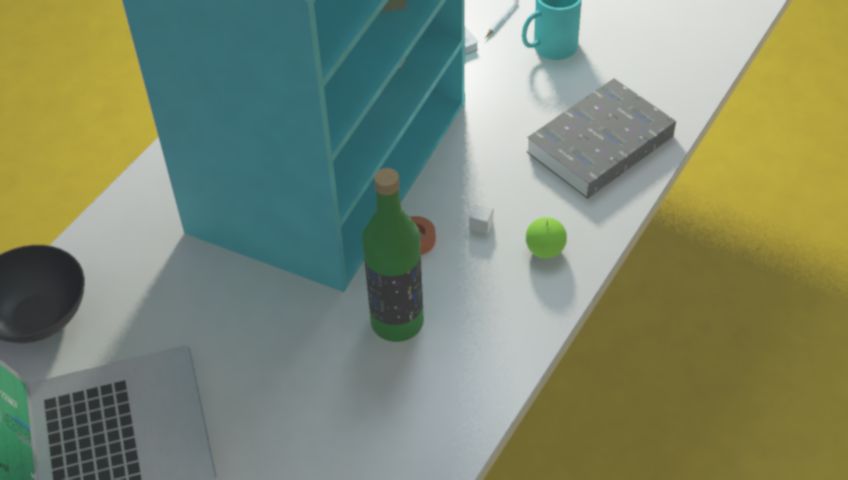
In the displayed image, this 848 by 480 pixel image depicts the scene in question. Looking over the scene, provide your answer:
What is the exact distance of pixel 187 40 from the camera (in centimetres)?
161.5

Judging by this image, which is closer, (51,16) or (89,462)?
(89,462)

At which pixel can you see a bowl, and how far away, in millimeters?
(38,292), 1892 millimeters

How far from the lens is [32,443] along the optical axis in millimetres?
1713

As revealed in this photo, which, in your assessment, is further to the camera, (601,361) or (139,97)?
(139,97)

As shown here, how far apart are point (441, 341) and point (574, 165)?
0.365 meters

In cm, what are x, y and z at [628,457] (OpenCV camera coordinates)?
(39.1, 41.6, 248.5)

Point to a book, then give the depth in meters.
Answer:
(600, 137), 2.018 meters

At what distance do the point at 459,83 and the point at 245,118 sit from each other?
0.502 metres

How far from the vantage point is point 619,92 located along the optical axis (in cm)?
208.0

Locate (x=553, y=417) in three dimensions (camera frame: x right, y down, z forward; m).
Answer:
(0.254, 0.348, 2.547)

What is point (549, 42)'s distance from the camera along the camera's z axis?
84.89 inches

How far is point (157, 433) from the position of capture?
1725mm

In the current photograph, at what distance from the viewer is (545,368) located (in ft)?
5.865

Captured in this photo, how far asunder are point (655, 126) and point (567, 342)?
0.413m

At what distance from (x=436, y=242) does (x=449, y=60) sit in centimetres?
28.2

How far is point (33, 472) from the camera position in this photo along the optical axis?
5.506 ft

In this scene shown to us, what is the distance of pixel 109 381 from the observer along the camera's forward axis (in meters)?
1.780
